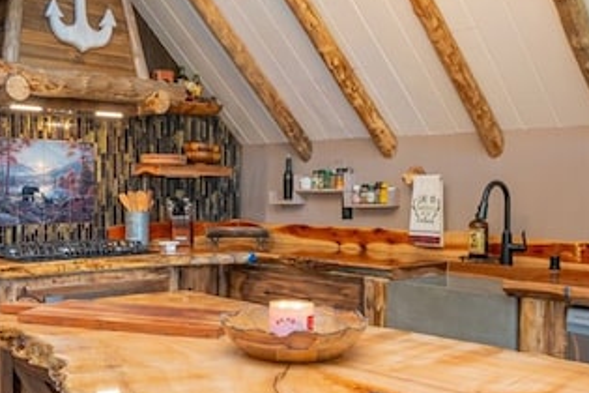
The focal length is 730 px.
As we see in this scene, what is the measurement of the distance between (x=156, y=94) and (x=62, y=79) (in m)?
0.59

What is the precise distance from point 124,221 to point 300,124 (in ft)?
4.45

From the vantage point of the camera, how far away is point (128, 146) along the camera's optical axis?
492cm

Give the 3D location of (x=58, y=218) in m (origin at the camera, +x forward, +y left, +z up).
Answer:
(4.58, 1.50, -0.14)

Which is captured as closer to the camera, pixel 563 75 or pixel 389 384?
pixel 389 384

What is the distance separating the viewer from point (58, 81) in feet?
12.9

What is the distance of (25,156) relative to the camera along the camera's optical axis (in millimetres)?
4402

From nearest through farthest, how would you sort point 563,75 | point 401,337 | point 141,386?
point 141,386 < point 401,337 < point 563,75

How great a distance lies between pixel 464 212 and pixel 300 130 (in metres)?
1.30

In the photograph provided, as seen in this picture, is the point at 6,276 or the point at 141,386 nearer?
the point at 141,386

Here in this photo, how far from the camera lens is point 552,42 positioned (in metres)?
3.35

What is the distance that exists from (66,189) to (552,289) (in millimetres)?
3012

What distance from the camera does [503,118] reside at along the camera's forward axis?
12.7ft

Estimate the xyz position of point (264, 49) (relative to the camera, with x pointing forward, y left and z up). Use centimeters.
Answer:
(446, 19, 90)

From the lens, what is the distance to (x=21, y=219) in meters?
4.41

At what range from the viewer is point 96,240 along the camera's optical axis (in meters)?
4.52

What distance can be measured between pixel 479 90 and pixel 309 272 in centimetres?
138

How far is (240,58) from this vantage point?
15.0 feet

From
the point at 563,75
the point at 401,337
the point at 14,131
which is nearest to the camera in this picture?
the point at 401,337

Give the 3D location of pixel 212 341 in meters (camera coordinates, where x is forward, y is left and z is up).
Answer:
(1.75, 0.20, -0.35)

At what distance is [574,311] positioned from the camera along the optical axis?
2.96 metres

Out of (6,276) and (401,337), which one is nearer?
(401,337)

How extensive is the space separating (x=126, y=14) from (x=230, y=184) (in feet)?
5.14
